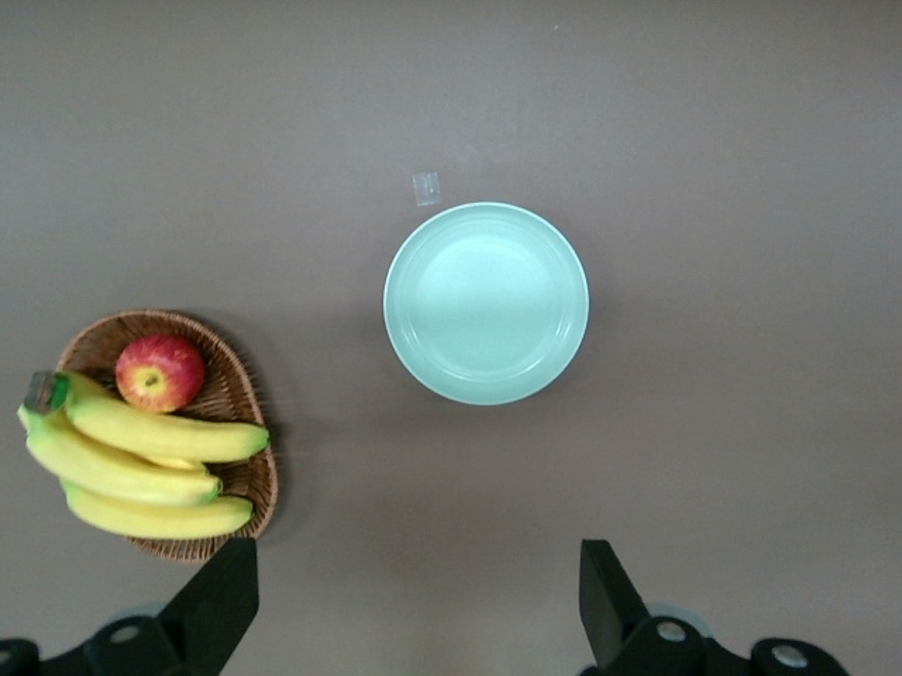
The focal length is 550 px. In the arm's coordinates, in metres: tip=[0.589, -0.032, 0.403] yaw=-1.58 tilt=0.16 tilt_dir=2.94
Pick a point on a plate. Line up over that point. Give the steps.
Plate: pixel (486, 289)
Where the gripper would land: (457, 308)
Gap right in the image ≈ 0.030 m
Gap up in the image ≈ 0.019 m
Image right, in the arm's axes = (cos(yaw), sin(yaw)) = (cos(-1.58), sin(-1.58)) = (-0.009, -1.000)
Image up, in the arm's axes = (-sin(yaw), cos(yaw)) = (1.000, -0.009)
Move = gap right × image right + gap up × image up = 0.030 × (-0.009, -1.000) + 0.019 × (1.000, -0.009) = (0.019, -0.030) m
Target = tip + move = (0.589, -0.032) + (0.019, -0.030) = (0.608, -0.062) m
Distance to move = √(0.019² + (-0.030)²) = 0.036 m
Lined up before the move (within 0.02 m)? 0.036 ≥ 0.02, so no
